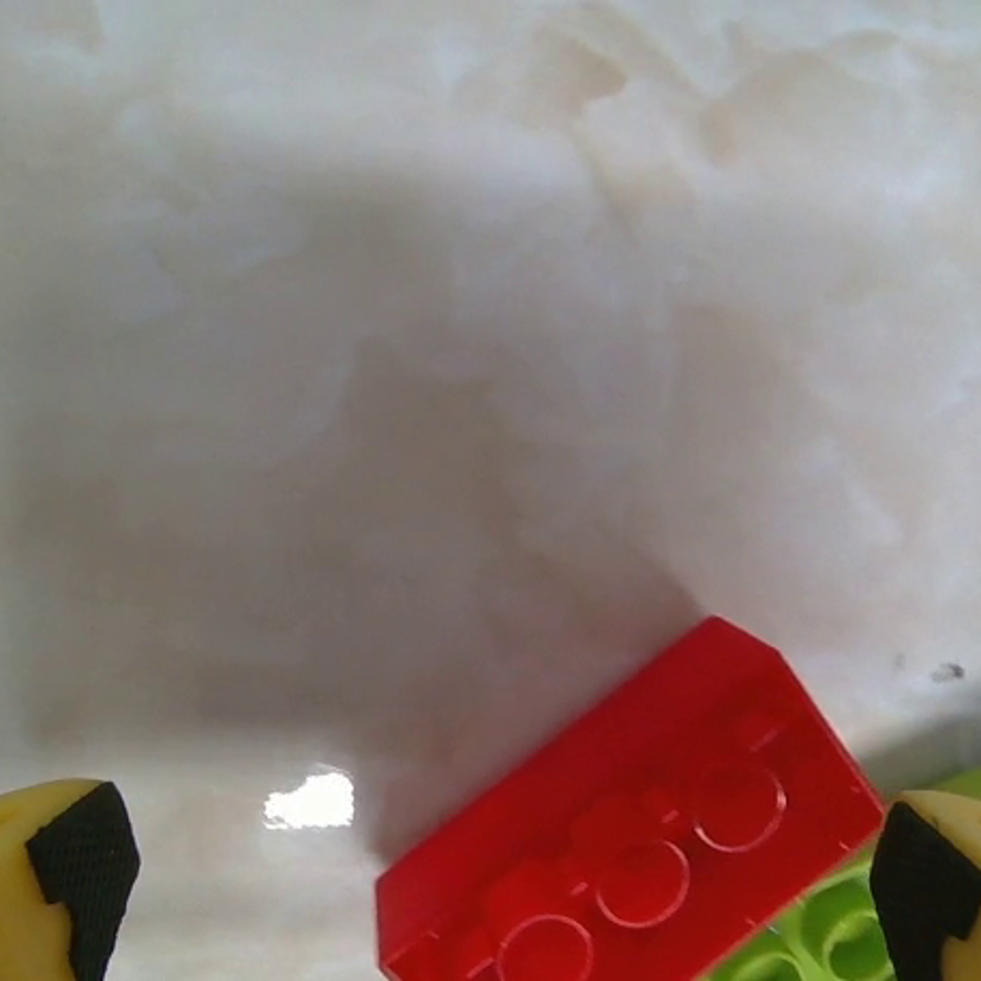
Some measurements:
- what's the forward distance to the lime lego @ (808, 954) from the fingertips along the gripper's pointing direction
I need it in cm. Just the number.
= 1.8
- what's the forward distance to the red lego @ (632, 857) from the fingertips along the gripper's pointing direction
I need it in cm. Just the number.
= 1.2
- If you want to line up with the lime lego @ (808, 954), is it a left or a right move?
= right
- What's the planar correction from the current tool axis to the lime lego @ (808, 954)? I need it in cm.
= right by 4.8 / down by 4.5
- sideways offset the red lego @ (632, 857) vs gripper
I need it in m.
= right by 0.018
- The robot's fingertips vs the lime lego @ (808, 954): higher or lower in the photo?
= higher
